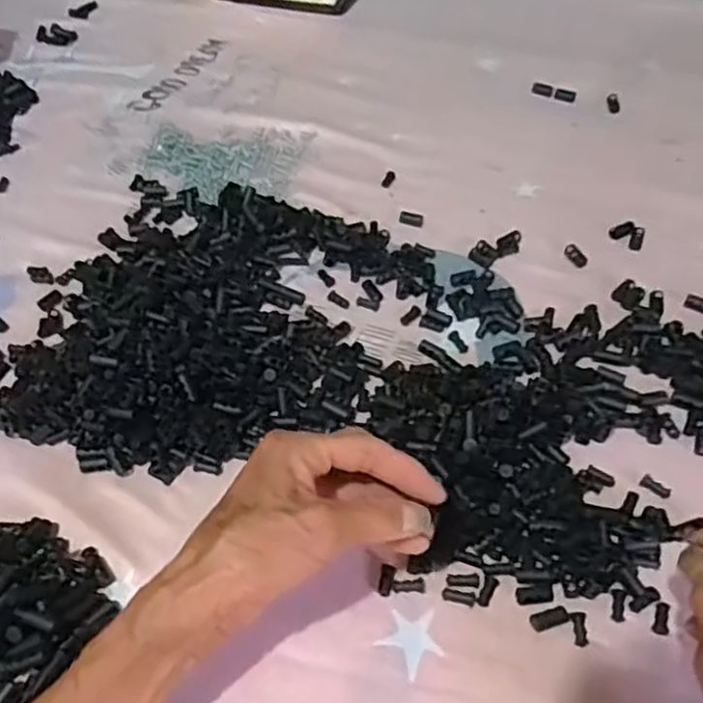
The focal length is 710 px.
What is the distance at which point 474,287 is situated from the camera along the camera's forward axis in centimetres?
53.1

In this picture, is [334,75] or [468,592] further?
[334,75]

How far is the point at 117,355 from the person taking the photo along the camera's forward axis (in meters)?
0.439

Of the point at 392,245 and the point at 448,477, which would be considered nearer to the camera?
the point at 448,477

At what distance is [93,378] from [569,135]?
47.2cm

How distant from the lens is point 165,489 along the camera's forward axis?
0.417 m

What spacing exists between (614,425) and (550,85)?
1.330 feet

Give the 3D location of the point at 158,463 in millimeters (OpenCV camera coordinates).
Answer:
(-117, 68, 416)

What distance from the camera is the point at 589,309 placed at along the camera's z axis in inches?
20.41

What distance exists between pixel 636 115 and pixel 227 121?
373 millimetres

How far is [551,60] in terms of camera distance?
75.0cm

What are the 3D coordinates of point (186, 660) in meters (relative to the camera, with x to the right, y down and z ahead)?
(-0.070, 0.132, 0.287)

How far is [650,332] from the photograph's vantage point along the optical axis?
50.0cm

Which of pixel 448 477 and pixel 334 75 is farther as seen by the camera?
pixel 334 75

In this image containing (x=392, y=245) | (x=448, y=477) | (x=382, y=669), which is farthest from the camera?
(x=392, y=245)

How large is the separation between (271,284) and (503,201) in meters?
0.210

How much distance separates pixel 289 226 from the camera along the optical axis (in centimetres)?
57.3

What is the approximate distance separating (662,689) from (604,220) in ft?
1.193

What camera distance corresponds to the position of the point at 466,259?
55.5 centimetres

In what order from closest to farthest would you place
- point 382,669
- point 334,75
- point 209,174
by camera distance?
point 382,669, point 209,174, point 334,75

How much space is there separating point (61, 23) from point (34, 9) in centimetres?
5.4

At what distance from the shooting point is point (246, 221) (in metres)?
0.575

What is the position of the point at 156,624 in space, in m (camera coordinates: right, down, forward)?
(-0.080, 0.112, 0.276)
